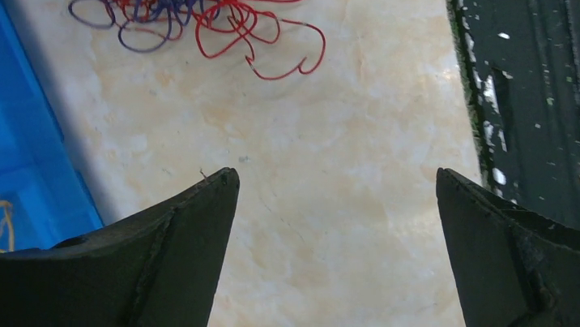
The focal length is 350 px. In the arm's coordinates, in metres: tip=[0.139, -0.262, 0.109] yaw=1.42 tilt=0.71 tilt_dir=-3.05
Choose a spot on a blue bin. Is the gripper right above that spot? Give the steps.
Blue bin: pixel (33, 177)
Spot straight below the gripper: (365, 134)
Gap right in the image ≈ -0.207 m
Gap up in the image ≈ -0.024 m
Image right, in the arm's axes = (cos(yaw), sin(yaw)) = (cos(1.42), sin(1.42)) = (0.150, 0.989)
Image up, in the arm's axes = (-sin(yaw), cos(yaw)) = (-0.989, 0.150)
Move = gap right × image right + gap up × image up = -0.207 × (0.150, 0.989) + (-0.024) × (-0.989, 0.150) = (-0.007, -0.208) m
Target = tip + move = (0.139, -0.262) + (-0.007, -0.208) = (0.132, -0.470) m
Distance to move = √((-0.007)² + (-0.208)²) = 0.208 m
Lined up (within 0.02 m)? 0.208 ≥ 0.02, so no
